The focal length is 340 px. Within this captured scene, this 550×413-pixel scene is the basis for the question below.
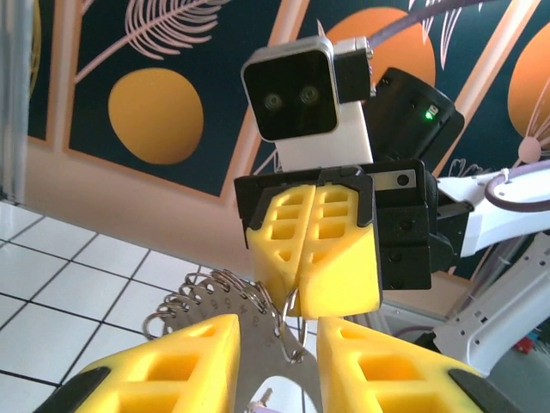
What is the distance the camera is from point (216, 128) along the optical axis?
0.64 metres

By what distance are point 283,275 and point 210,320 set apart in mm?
36

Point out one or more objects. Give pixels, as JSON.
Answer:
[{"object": "keyring", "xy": [281, 323]}]

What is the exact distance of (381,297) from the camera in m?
0.13

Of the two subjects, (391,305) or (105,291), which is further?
(391,305)

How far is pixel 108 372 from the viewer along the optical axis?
0.06 meters

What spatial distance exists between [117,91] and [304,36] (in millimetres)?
348

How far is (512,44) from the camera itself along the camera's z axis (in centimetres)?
56.8

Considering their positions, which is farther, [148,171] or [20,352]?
[148,171]

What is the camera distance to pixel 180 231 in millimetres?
727

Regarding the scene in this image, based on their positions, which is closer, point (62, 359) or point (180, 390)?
point (180, 390)

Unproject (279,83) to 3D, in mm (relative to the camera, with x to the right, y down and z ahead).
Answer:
(3, -59, 160)

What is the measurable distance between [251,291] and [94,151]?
0.65m

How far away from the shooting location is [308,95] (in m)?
0.16

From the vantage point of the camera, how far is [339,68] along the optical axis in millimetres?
157

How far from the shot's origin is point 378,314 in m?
0.72

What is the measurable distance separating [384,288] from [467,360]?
311mm

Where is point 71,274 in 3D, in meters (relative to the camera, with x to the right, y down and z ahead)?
(-0.316, 0.103, 0.528)
